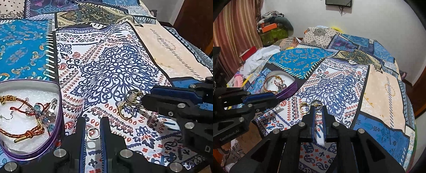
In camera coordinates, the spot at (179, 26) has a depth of seventy-eight inches.
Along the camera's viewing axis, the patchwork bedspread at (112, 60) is nine inches out.
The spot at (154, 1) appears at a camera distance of sixty-nine inches.
